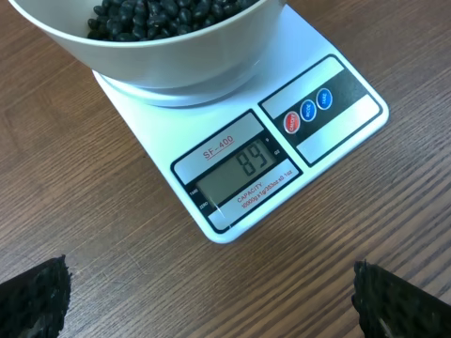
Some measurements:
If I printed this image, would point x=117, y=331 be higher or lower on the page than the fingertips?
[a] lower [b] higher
a
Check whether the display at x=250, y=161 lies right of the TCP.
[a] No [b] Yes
b
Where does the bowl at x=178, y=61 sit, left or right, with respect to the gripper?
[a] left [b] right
a
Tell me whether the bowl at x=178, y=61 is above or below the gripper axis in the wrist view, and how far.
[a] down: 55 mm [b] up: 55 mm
b
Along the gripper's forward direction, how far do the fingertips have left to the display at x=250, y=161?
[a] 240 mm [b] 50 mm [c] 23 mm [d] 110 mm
d
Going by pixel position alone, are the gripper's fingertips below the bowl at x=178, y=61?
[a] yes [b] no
a
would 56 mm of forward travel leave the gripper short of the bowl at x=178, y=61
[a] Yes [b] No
a
